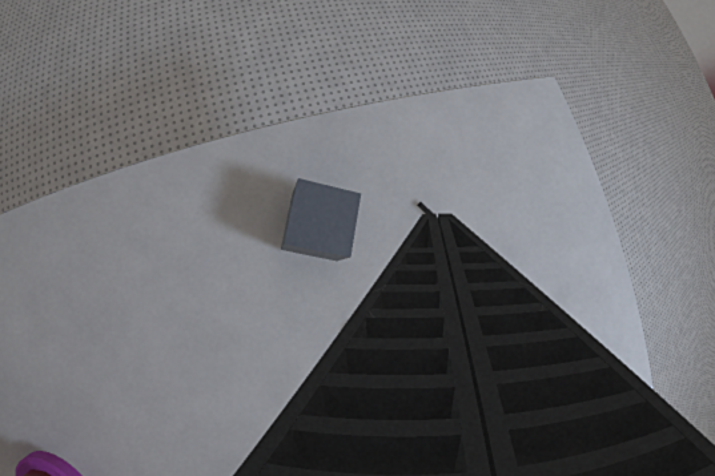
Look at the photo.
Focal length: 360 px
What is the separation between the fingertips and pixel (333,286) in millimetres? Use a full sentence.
The gap between the jaw tips and pixel (333,286) is about 200 mm.
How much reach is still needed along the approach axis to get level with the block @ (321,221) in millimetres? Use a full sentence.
The fingertips would draw level with the block @ (321,221) after a forward move of 127 mm.
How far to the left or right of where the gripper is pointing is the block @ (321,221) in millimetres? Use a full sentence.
Measured sideways from the fingers, the position of the block @ (321,221) is 69 mm left.
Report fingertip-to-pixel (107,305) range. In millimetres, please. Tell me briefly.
Right now, pixel (107,305) is 278 mm from the gripper tips.
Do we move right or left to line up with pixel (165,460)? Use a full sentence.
For alignment with pixel (165,460), the direction of travel is left.
